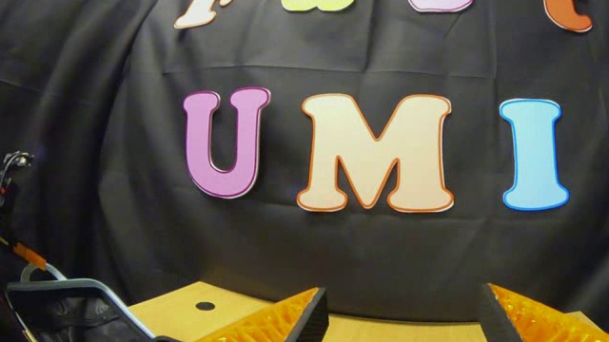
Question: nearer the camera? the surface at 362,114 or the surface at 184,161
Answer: In this photo, of the surface at 362,114 and the surface at 184,161, the one closer to the camera is the surface at 362,114.

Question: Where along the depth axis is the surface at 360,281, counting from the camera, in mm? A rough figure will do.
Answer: The distance from the camera to the surface at 360,281 comes out to 718 millimeters.

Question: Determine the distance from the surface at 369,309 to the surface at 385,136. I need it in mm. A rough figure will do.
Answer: The surface at 369,309 and the surface at 385,136 are 515 millimeters apart.

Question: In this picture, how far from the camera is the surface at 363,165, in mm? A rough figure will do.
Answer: In camera coordinates, the surface at 363,165 has a depth of 709 millimeters.

